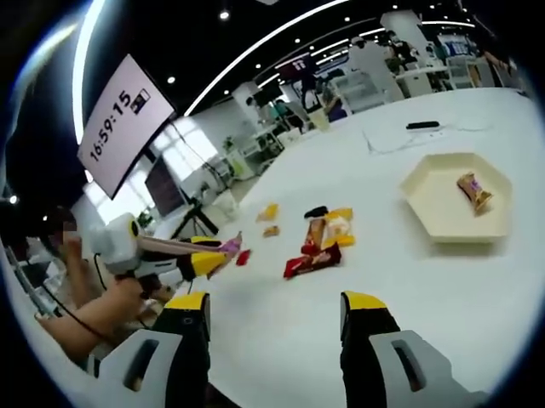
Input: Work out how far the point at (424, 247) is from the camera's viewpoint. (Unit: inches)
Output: 6.7 in
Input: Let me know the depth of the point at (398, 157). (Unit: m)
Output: 0.339 m
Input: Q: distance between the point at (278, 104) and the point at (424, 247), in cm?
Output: 398.5 cm
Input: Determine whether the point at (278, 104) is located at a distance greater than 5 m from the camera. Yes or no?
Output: no
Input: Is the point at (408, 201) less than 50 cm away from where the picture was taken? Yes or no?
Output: yes
